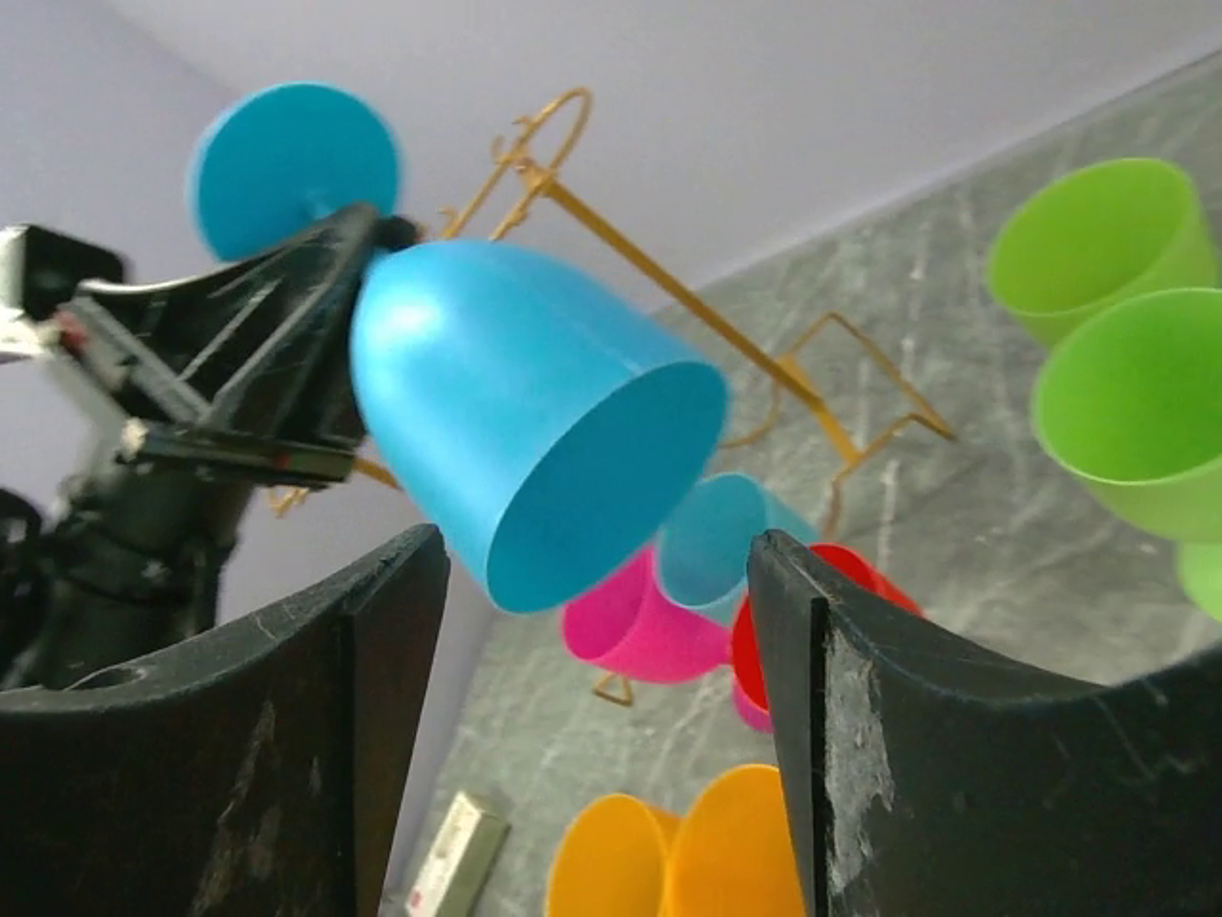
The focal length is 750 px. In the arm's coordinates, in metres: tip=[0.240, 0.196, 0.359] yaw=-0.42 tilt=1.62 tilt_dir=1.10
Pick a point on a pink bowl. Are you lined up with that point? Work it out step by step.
Pink bowl: pixel (613, 621)
Going straight down, the gripper lands at: (1206, 872)
Error right in the image: about -0.234 m
Error up in the image: about 0.170 m
Image right, in the arm's axes = (cos(yaw), sin(yaw)) = (cos(-0.42), sin(-0.42)) = (0.913, -0.408)
Image up, in the arm's axes = (-sin(yaw), cos(yaw)) = (0.408, 0.913)
Move = error right * image right + error up * image up = -0.234 * (0.913, -0.408) + 0.170 * (0.408, 0.913) = (-0.144, 0.251) m
Goal = tip + move = (0.240, 0.196) + (-0.144, 0.251) = (0.096, 0.447) m
Distance to move = sqrt((-0.144)^2 + 0.251^2) = 0.289 m
Lined up (within 0.02 m)? 0.289 >= 0.02, so no
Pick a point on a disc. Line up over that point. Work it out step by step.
Disc: pixel (298, 151)
Going straight down, the gripper lands at: (1206, 872)
Error right in the image: about -0.062 m
Error up in the image: about 0.146 m
Image right, in the arm's axes = (cos(yaw), sin(yaw)) = (cos(-0.42), sin(-0.42)) = (0.913, -0.408)
Image up, in the arm's axes = (-sin(yaw), cos(yaw)) = (0.408, 0.913)
Move = error right * image right + error up * image up = -0.062 * (0.913, -0.408) + 0.146 * (0.408, 0.913) = (0.003, 0.159) m
Goal = tip + move = (0.240, 0.196) + (0.003, 0.159) = (0.243, 0.355) m
Distance to move = sqrt(0.003^2 + 0.159^2) = 0.159 m
Lined up already (within 0.02 m)? 0.159 >= 0.02, so no
